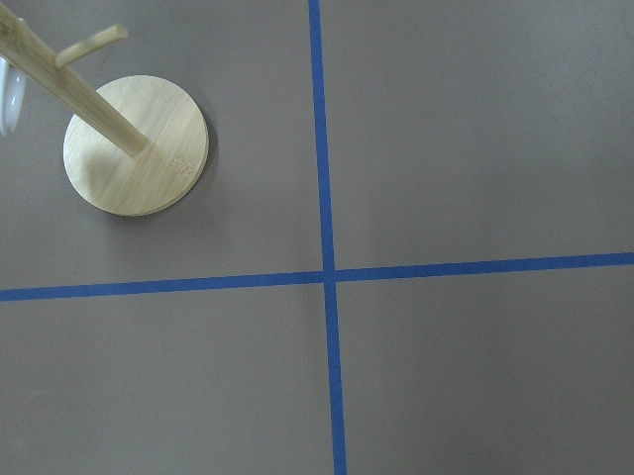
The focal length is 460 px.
* **d(point (x=300, y=159), the wooden mug tree seen at (x=135, y=145)) (centimeters):** 14
* **camera-to-point (x=103, y=332) distance (centimeters):** 39
* **depth at the wooden mug tree seen at (x=135, y=145) (centimeters):** 39
* **distance point (x=218, y=155) to point (x=103, y=332) (centimeters):** 18
* **depth to point (x=218, y=155) (centimeters):** 41
* **point (x=506, y=213) to point (x=217, y=333) dist (centimeters):** 26
* **point (x=270, y=234) to point (x=195, y=17) straight line (centimeters):** 22
